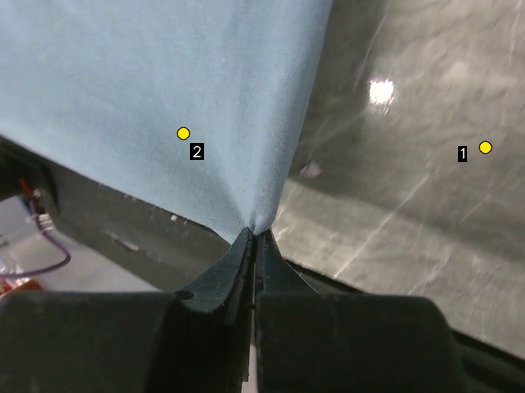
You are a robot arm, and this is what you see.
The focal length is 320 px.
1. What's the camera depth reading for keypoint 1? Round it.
13cm
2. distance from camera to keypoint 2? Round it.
19cm
